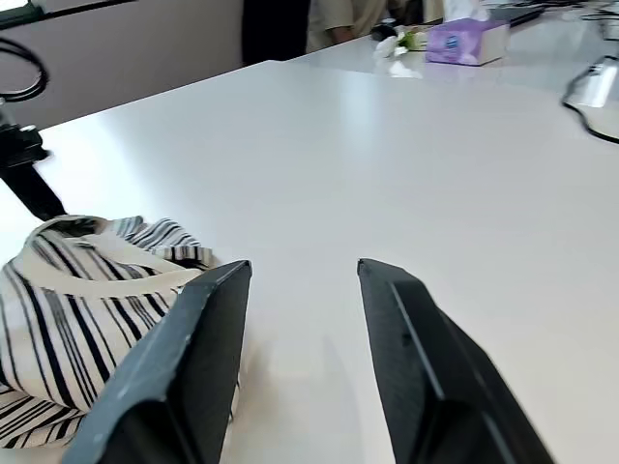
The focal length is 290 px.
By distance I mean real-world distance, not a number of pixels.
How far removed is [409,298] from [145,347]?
5.8cm

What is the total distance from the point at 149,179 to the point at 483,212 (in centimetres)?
40.8

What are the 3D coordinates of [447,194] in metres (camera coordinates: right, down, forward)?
(0.136, -0.053, 0.288)

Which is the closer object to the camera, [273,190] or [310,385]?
[310,385]

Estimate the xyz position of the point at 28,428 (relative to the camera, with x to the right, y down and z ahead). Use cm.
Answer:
(-14.2, 9.1, 14.4)

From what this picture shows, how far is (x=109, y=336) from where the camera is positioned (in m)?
0.15

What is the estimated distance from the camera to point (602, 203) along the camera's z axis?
248mm

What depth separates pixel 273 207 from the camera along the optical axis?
12.47 inches

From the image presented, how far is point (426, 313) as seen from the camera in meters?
0.07

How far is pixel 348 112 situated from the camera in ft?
1.57

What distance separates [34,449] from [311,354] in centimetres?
15.5

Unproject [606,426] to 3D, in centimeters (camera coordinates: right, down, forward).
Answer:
(14.9, 8.9, 14.1)

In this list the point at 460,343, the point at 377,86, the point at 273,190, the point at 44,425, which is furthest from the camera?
the point at 377,86

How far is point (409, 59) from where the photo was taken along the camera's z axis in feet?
2.15

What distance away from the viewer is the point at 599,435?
13.9cm

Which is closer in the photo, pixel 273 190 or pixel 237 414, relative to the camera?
pixel 237 414

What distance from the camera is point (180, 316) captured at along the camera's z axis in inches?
2.60

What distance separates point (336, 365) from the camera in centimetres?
18.4

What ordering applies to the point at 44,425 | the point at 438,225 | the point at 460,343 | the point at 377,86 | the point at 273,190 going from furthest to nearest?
1. the point at 377,86
2. the point at 273,190
3. the point at 438,225
4. the point at 44,425
5. the point at 460,343

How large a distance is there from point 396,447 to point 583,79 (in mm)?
619

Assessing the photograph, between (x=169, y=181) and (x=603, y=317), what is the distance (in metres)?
0.45

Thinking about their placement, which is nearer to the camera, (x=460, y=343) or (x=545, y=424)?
(x=460, y=343)

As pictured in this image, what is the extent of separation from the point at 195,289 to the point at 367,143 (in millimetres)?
367
